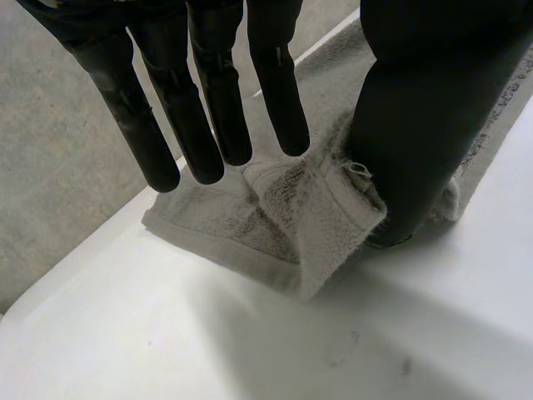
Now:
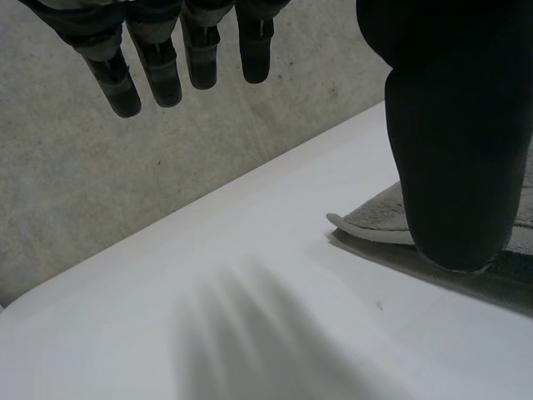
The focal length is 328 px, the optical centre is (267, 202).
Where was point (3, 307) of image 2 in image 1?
[3, 314]
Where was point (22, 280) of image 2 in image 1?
[13, 283]
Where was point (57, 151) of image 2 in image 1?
[10, 140]
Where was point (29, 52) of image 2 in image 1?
out of view
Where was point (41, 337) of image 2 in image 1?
[54, 321]
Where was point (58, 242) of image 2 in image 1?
[41, 237]
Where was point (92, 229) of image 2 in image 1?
[72, 216]
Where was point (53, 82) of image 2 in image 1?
out of view
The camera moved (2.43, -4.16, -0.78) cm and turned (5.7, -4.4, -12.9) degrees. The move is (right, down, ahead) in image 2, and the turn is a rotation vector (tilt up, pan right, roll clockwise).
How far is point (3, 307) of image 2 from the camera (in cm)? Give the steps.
Match in image 1: (3, 314)
Lens distortion: small
With the camera's turn undone = (3, 314) rotated by (-5.7, 4.4, 12.9) degrees = (14, 285)
Parallax in y = 285 - 307 = -22 px
Pixels from centre = 285 - 202 = 83 px
Depth = (focal length * move down - pixels from centre * move ahead) / parallax = (328 * (-4.16) - 83 * (-0.78)) / (-22) = (-1364.48 - (-64.74)) / (-22) = -1299.74 / (-22) = 59.1 cm
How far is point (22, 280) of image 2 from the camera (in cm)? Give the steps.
Match in image 1: (13, 283)
Lens distortion: small
With the camera's turn undone = (13, 283) rotated by (-5.7, 4.4, 12.9) degrees = (32, 258)
Parallax in y = 258 - 280 = -22 px
Pixels from centre = 258 - 202 = 56 px
Depth = (focal length * move down - pixels from centre * move ahead) / parallax = (328 * (-4.16) - 56 * (-0.78)) / (-22) = (-1364.48 - (-43.68)) / (-22) = -1320.8 / (-22) = 60.0 cm
